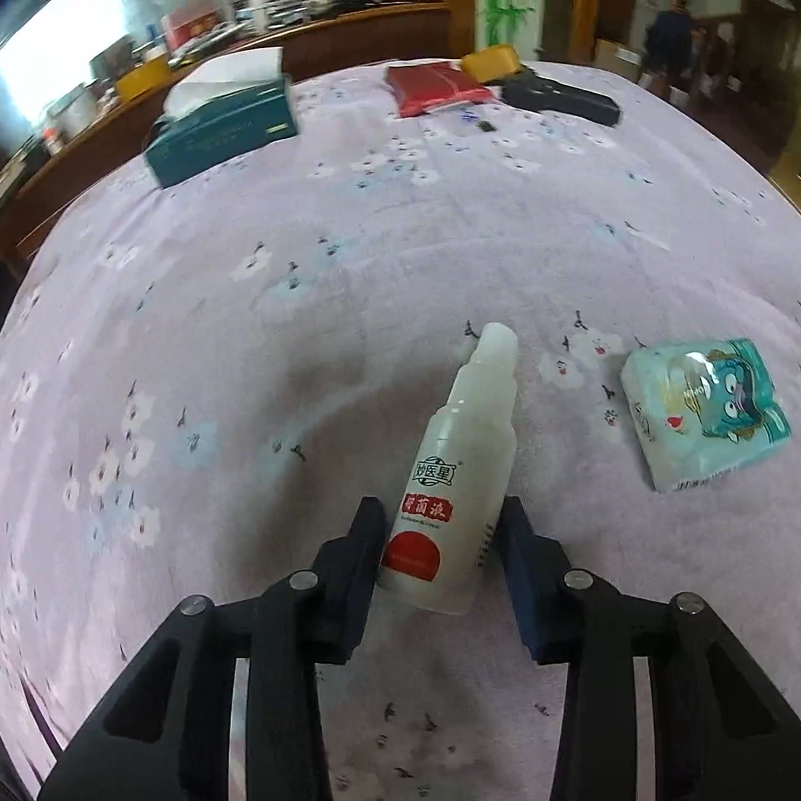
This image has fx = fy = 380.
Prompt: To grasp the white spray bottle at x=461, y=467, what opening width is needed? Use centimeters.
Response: 2.8 cm

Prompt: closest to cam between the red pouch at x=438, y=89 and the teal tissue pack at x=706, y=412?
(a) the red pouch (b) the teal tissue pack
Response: (b)

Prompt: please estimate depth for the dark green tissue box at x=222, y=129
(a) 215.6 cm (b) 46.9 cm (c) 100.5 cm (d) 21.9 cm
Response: (d)

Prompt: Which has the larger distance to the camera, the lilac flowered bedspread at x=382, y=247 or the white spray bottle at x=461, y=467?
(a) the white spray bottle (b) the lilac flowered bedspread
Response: (b)

